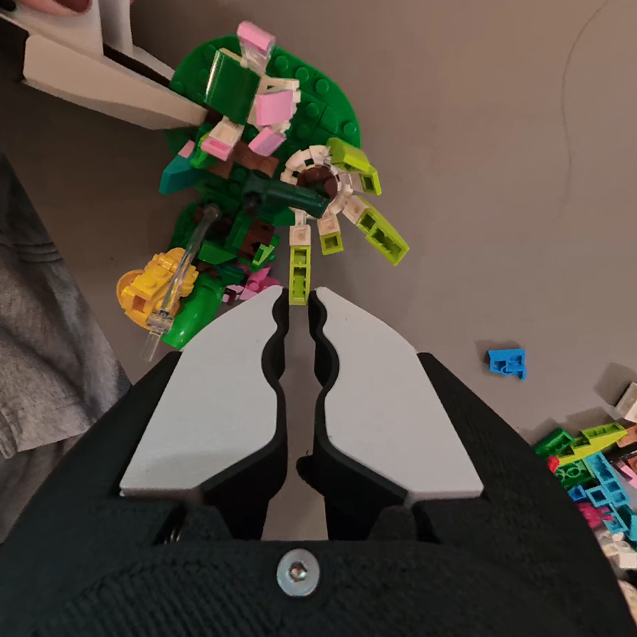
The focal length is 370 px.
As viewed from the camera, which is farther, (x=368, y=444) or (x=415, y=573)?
(x=368, y=444)

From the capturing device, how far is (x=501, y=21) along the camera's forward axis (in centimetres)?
15.2

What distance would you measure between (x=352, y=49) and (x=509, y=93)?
69 mm

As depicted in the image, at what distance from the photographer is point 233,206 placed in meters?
0.15

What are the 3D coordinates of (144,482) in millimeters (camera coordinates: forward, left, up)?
(64, 31, -29)

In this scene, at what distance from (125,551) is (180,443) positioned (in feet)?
0.06

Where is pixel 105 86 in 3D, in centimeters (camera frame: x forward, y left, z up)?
(11.8, 7.1, 7.6)

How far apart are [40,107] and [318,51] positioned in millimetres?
145

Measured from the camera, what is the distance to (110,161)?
7.36 inches

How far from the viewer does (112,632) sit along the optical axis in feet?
0.14

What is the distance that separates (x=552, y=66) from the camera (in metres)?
0.15

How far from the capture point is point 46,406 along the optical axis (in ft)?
0.69

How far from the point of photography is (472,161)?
167mm

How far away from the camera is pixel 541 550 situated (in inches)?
2.29

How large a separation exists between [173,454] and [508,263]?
166 millimetres

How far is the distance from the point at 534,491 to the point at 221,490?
2.13 inches

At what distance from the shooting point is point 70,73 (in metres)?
0.11

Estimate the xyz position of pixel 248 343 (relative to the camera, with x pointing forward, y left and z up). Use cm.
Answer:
(9.7, 1.9, -0.7)

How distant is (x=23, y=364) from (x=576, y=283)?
287mm
